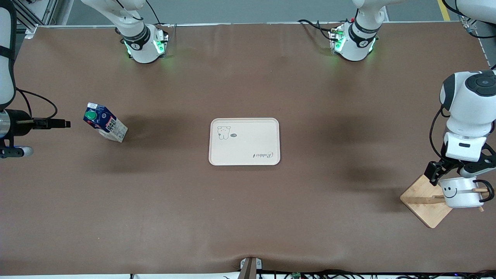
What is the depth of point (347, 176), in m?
1.063
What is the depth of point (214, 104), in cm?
119.7
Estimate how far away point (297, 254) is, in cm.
95.6
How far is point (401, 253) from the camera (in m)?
0.959
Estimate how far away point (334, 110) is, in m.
1.170
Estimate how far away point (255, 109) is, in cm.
118.4
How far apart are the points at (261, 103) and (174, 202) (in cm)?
58.0
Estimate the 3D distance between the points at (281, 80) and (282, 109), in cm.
15.7
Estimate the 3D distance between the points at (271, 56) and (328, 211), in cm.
77.4
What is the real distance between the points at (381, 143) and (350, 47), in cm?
47.2
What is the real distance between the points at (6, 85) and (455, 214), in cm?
146.0
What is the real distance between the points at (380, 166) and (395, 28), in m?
0.776
